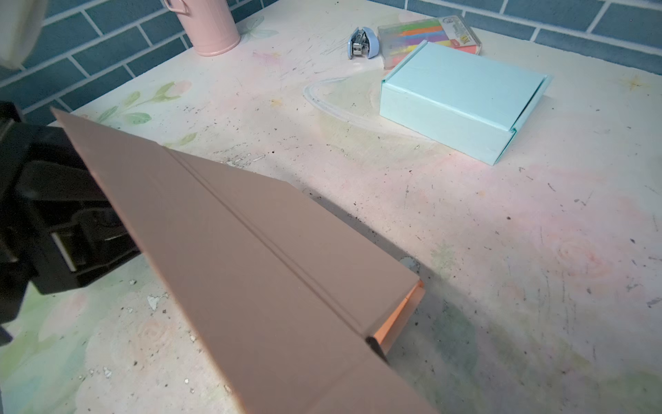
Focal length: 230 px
Operator: The small blue stapler is the target. Which way does the box at (465,98) have to move in the image to reach it, right or left?
(a) right
(b) left
Robot: (b)
Operator: Would a robot that picked up the box at (465,98) and carried it to the small blue stapler need to move it farther from the camera or closer to the camera?
(a) farther
(b) closer
Robot: (a)
